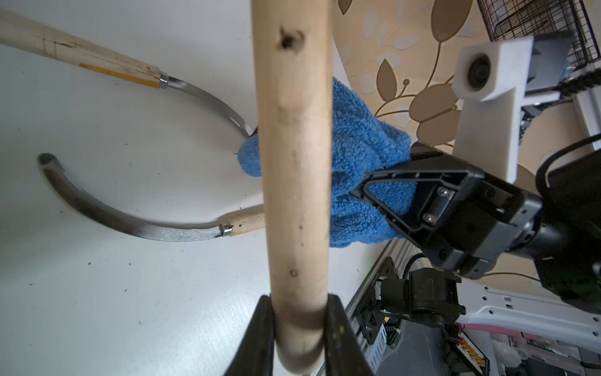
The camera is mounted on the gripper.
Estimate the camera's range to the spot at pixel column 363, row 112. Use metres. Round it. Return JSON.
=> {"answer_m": 0.14}
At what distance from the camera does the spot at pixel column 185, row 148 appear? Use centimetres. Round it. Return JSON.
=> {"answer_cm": 25}
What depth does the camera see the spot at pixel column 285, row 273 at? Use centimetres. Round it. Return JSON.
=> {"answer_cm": 7}
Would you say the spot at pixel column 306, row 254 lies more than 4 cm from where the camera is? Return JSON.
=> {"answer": true}
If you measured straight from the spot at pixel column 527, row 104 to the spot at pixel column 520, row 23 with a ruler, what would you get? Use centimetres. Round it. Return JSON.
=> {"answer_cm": 46}
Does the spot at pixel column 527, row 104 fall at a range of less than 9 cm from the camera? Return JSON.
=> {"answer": false}
